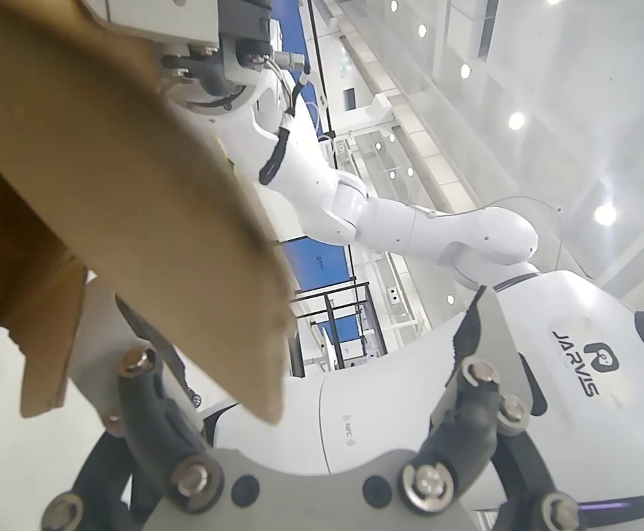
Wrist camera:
the spot at (643, 153) range from camera: 2.83m.
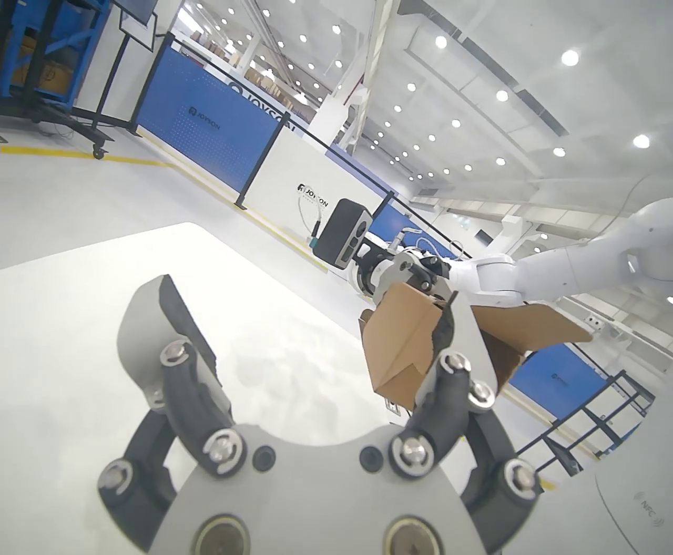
the spot at (178, 239) range from camera: 0.52m.
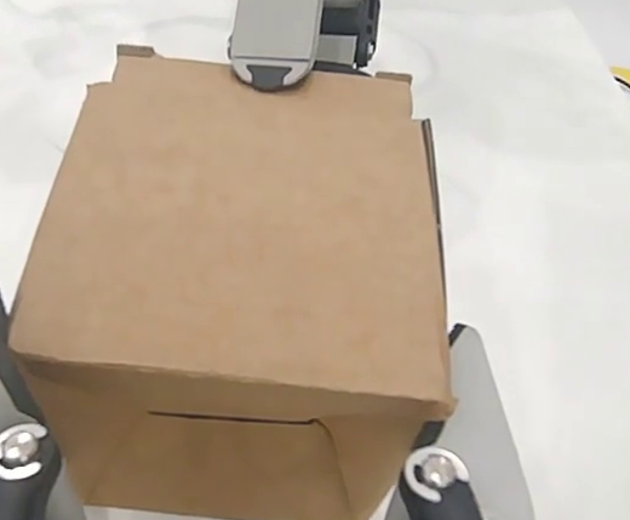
the spot at (337, 187) range from camera: 0.13m.
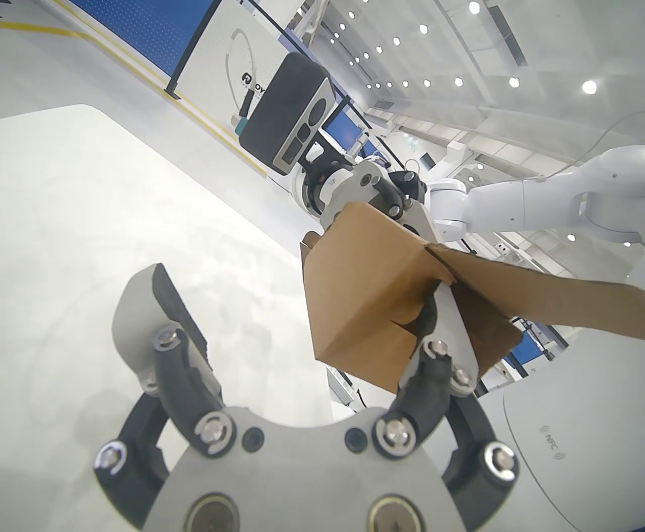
the spot at (66, 448) range from camera: 0.16m.
